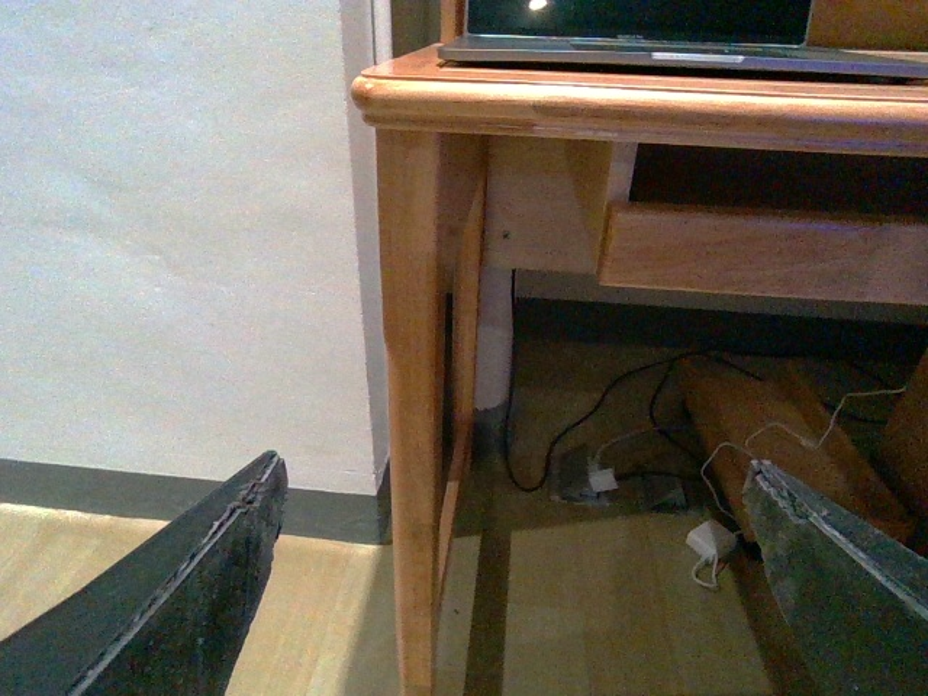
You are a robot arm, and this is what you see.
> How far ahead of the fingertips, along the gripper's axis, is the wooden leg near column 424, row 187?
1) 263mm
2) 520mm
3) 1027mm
1
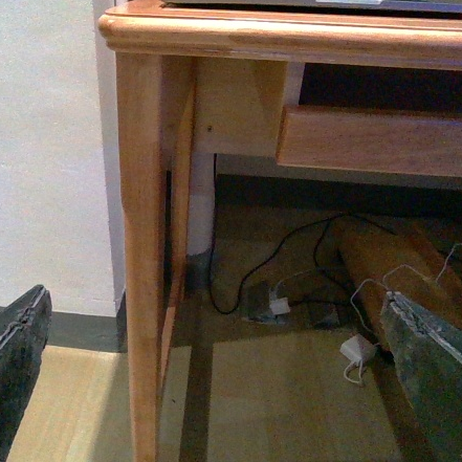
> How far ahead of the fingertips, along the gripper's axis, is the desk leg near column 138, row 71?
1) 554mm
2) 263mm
2
